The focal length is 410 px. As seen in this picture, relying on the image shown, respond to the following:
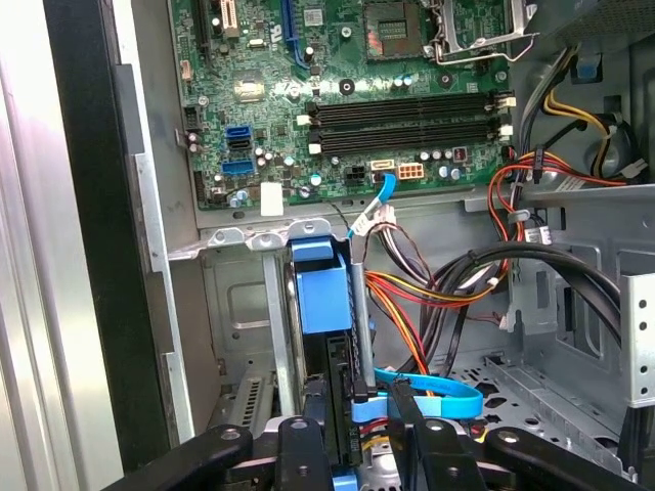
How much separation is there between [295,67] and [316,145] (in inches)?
2.67

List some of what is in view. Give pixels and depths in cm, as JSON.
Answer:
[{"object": "disk", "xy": [319, 298], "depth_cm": 17.5}]

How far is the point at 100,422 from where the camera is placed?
0.34 metres

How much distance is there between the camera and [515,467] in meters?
0.10

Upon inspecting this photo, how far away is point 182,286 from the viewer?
26.3 cm

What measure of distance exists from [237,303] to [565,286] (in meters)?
0.28

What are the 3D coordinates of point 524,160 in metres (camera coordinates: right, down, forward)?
(0.146, -0.067, 0.298)

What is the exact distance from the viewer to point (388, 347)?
0.34 m

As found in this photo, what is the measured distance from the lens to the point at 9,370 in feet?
1.07

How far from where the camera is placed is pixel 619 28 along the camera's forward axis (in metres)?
0.28

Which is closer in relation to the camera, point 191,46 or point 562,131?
point 191,46

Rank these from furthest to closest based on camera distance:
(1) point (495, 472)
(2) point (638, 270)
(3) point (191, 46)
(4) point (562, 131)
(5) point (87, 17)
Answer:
1. (4) point (562, 131)
2. (3) point (191, 46)
3. (2) point (638, 270)
4. (5) point (87, 17)
5. (1) point (495, 472)

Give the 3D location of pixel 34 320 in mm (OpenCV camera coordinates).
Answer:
(-238, 57, 324)

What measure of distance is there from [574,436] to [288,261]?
197 millimetres

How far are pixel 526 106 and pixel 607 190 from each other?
5.03 inches

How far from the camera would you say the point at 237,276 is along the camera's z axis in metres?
0.33

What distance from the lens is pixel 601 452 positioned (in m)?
0.21

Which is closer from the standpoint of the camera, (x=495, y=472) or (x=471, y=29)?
(x=495, y=472)
